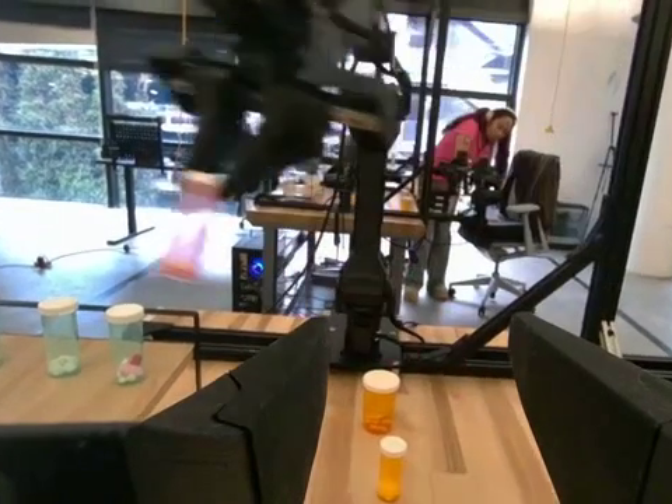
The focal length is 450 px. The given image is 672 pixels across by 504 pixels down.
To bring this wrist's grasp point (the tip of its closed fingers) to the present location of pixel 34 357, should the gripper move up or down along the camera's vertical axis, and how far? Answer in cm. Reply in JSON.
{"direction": "down", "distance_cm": 7.1}

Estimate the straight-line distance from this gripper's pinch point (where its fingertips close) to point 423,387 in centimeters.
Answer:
59.0

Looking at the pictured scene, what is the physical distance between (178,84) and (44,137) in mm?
5106

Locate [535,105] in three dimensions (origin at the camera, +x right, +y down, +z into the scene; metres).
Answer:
(1.972, -1.446, 4.310)

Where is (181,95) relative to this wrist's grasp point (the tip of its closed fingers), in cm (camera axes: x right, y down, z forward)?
(-13.4, -13.6, 23.9)

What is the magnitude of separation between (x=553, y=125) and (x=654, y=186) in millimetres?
1123

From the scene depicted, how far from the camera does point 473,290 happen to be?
3.368 metres

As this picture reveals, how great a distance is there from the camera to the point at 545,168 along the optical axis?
2908 millimetres

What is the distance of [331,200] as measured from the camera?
7.048ft

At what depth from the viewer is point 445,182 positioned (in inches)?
96.79

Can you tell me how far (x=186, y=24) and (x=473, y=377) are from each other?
14.854 ft

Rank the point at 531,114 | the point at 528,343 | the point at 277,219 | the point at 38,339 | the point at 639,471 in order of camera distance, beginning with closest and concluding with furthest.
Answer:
1. the point at 639,471
2. the point at 528,343
3. the point at 38,339
4. the point at 277,219
5. the point at 531,114

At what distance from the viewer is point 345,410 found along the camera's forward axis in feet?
1.958

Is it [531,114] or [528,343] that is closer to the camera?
[528,343]

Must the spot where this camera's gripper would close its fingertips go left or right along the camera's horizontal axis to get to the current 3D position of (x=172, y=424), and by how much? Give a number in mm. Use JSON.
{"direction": "left", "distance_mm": 41}

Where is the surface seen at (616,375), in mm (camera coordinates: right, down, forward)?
(44, 20, 67)

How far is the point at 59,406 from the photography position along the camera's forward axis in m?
0.345

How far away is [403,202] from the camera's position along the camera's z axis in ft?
7.348

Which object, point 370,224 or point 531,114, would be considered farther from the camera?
point 531,114

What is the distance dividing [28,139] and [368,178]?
5052mm

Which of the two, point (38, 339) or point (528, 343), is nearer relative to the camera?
point (528, 343)

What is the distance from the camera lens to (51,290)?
2.966 m

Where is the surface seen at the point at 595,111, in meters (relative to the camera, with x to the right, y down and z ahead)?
(2.556, -1.387, 4.231)

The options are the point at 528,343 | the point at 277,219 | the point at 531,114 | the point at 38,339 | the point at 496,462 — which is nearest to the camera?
the point at 528,343

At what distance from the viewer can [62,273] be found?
3.272 meters

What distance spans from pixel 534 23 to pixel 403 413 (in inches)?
182.43

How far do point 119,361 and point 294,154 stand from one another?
0.228 metres
